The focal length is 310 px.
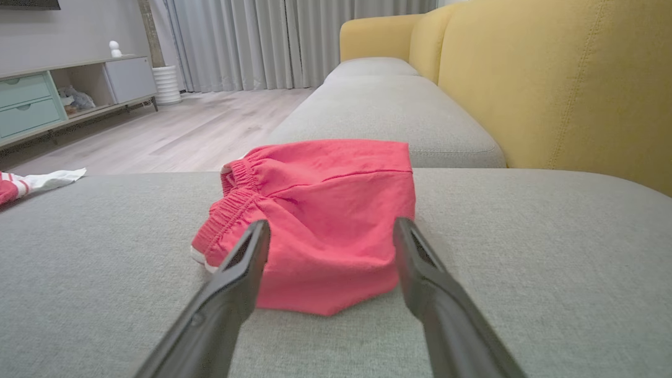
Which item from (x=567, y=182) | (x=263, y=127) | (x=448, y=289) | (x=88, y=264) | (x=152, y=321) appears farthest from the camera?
(x=263, y=127)

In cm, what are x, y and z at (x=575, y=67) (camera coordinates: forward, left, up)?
(50.8, -39.3, 20.0)

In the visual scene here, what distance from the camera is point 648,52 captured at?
1.501ft

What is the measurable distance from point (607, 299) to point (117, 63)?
3.098m

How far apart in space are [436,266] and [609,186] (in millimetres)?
458

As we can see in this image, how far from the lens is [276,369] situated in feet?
0.585

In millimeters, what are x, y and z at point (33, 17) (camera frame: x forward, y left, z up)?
(2035, 2129, 1212)

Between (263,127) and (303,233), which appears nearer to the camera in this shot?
(303,233)

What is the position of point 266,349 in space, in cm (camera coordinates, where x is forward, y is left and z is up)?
(18.9, 4.4, -10.3)

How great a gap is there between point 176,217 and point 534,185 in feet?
1.426

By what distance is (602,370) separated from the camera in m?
0.171

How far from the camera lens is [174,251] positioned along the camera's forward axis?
0.904 ft

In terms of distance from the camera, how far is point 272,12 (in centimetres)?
339.9

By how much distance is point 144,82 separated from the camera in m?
2.678

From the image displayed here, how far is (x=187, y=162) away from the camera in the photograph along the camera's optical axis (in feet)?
5.293

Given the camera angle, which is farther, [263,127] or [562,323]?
[263,127]

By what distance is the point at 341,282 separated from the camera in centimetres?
20.6

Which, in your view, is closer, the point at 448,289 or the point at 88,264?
the point at 448,289

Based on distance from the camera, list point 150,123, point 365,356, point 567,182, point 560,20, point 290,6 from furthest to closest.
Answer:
point 290,6 → point 150,123 → point 560,20 → point 567,182 → point 365,356

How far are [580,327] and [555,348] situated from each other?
2.9cm

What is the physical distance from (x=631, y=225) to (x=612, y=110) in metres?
0.300

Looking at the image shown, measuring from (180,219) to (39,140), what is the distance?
269.5 cm

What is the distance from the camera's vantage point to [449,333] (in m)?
0.066
